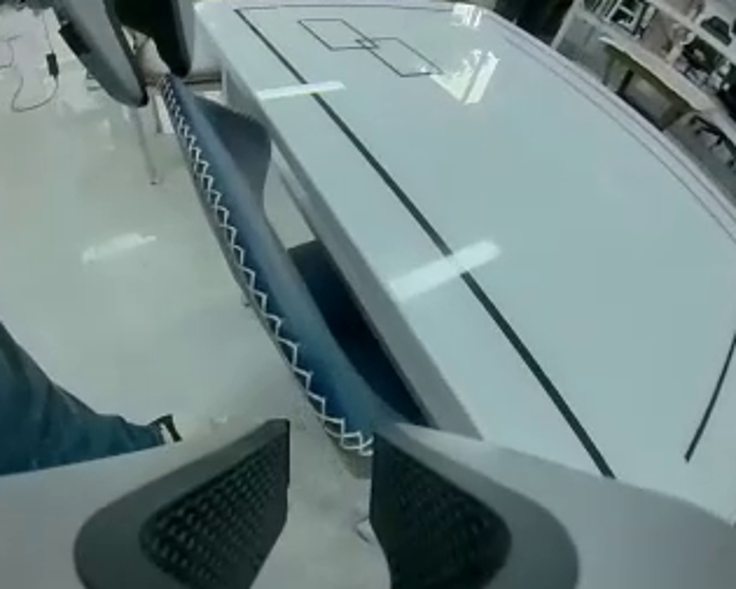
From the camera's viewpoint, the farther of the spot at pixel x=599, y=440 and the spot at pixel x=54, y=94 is the spot at pixel x=54, y=94.
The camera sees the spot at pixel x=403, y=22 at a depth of 0.418 m.
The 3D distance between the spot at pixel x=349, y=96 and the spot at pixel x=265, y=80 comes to 0.077 m.
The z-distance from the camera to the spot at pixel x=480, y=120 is 0.305 m.
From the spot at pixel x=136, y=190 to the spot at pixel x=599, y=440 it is 1.407 m.
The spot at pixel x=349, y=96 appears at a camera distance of 0.278 m.
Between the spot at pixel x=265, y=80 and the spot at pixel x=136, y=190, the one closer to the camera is the spot at pixel x=265, y=80.
